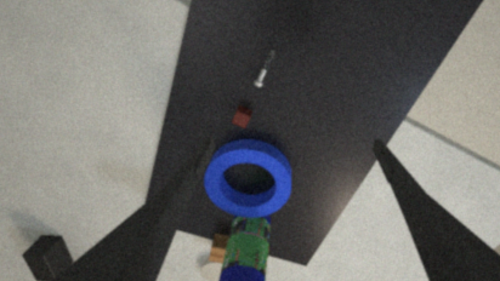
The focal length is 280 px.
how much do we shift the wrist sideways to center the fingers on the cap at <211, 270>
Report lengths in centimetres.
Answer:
I'd say 13.5 centimetres to the left.
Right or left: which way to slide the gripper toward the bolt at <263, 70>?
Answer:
Left for the bolt at <263, 70>.
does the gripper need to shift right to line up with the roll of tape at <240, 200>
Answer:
No
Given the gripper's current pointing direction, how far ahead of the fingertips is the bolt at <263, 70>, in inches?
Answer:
6.6 inches in the pointing direction.
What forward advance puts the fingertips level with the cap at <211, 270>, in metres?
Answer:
0.174 metres forward.
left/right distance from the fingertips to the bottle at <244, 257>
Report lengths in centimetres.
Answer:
For the bottle at <244, 257>: 5.8 centimetres to the left.
